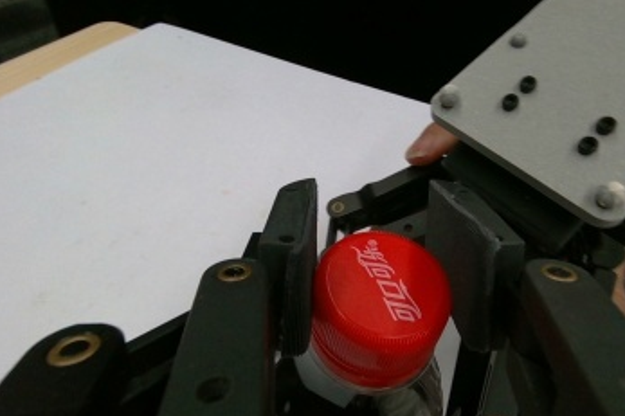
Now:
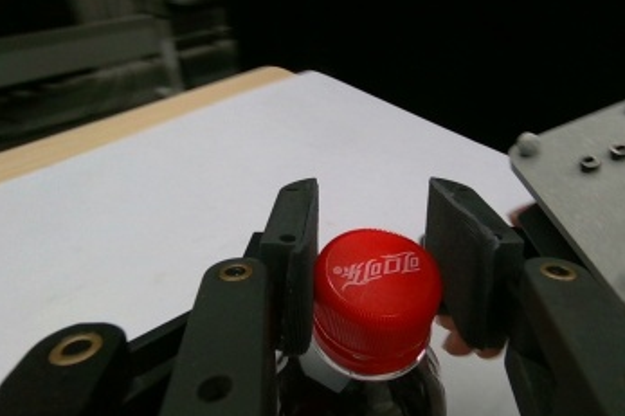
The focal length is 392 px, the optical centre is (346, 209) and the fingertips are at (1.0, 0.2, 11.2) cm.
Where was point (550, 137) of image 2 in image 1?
[462, 84]
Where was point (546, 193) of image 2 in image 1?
[483, 138]
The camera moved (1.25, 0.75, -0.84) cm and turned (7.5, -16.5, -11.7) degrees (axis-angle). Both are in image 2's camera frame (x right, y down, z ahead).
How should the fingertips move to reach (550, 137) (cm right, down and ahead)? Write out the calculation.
Same point in image 1: (462, 84)
Lens distortion: small
With the camera's turn undone = (462, 84) rotated by (-7.5, 16.5, 11.7) degrees = (615, 166)
Parallax in x = 615 - 550 = 65 px
Pixels from centre = 615 - 346 = 269 px
Depth = (focal length * move right - pixels from centre * move ahead) / parallax = (392 * 1.25 - 269 * (-0.84)) / 65 = (490 - (-225.96)) / 65 = 715.96 / 65 = 11.0 cm
Right of the camera = (x - centre x) * depth / focal length = (550 - 346) * 11.0 / 392 = 5.7 cm
Down from the camera = (y - centre y) * depth / focal length = (137 - 209) * 11.0 / 392 = -2.0 cm
Offset = (right, down, depth) - fingertips = (5.7, -2.0, 11.0) - (1.0, 0.2, 11.2) = (4.7, -2.2, -0.2) cm
Is that point where the fingertips would close? no
